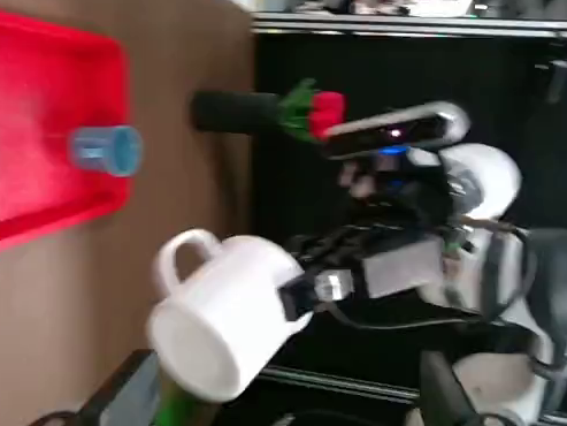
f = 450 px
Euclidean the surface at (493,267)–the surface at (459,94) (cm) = 88.7
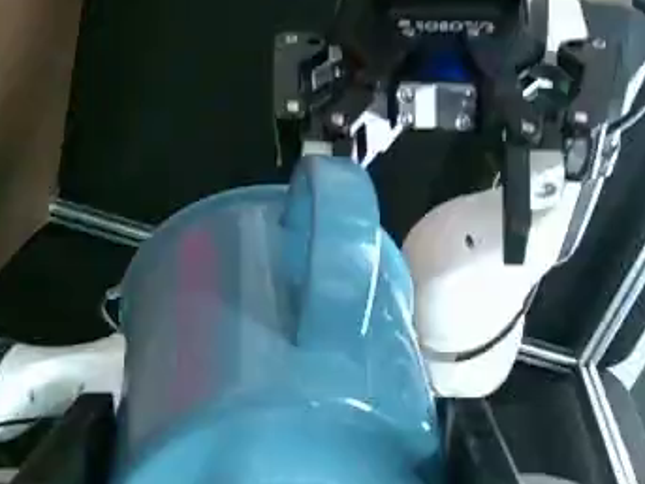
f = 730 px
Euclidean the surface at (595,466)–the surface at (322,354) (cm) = 140.4
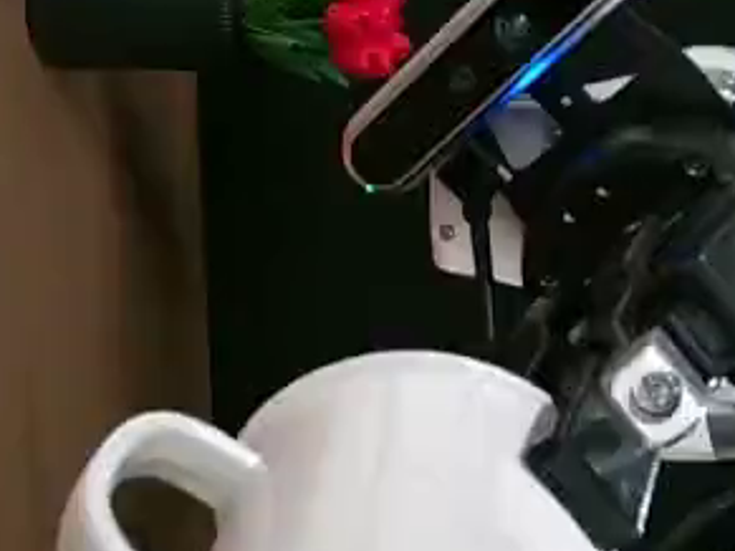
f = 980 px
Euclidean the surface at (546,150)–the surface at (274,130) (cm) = 105.6
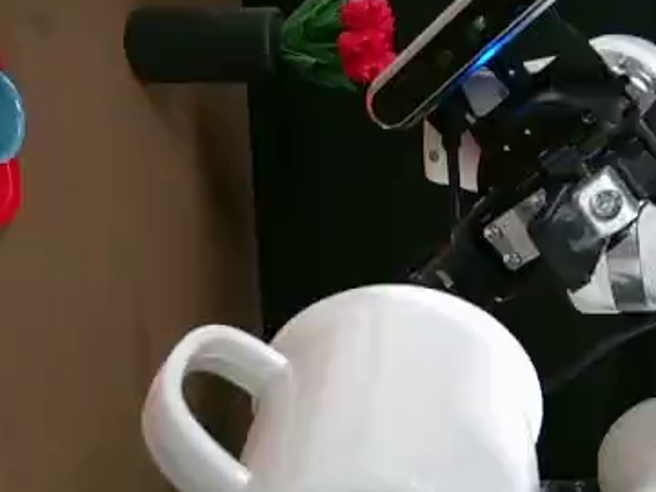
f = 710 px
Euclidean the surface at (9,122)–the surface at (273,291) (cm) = 82.8
